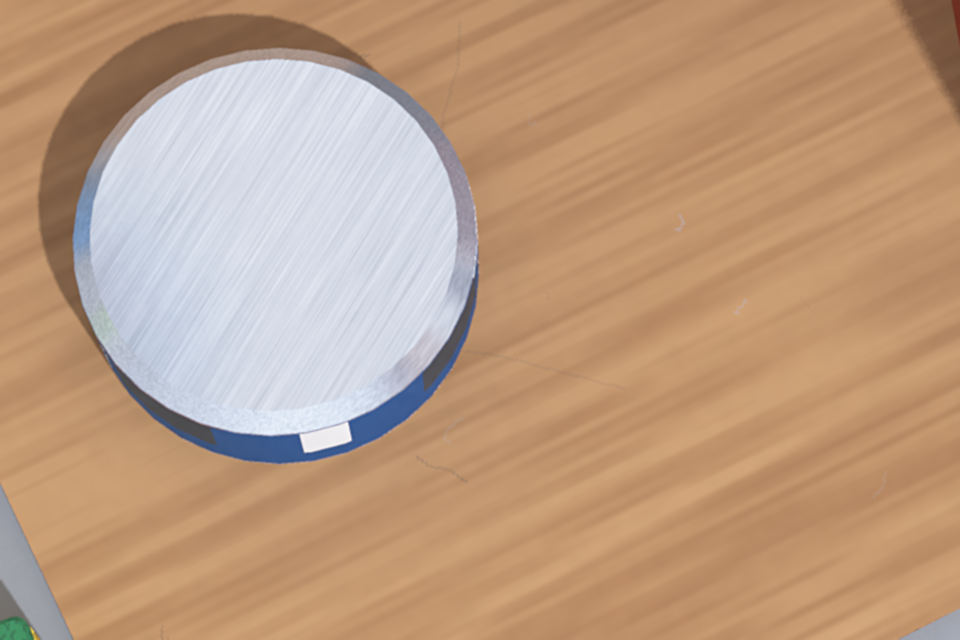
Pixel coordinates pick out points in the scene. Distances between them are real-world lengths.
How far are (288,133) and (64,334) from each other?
2.78 inches

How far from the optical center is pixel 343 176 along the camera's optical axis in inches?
27.01

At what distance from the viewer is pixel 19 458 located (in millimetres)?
706

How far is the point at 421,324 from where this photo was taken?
677 millimetres

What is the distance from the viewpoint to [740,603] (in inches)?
27.41

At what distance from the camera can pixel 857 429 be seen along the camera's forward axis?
27.80 inches

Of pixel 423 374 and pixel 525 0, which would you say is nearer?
pixel 423 374

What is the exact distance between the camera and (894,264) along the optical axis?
71.6 cm

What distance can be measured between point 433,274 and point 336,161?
32mm

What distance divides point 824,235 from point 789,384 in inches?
1.37

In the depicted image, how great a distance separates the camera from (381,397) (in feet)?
2.22

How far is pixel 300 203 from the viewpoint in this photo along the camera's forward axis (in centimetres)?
68.5

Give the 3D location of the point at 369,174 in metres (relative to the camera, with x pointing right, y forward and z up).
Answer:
(-0.023, 0.686, 0.031)

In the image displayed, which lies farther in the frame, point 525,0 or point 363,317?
point 525,0

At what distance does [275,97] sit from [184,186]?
0.03 metres

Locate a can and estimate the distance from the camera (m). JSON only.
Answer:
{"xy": [278, 255], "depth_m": 0.682}

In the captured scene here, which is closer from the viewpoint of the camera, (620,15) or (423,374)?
(423,374)

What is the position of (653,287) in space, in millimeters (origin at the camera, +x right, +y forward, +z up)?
(38, 715, 7)
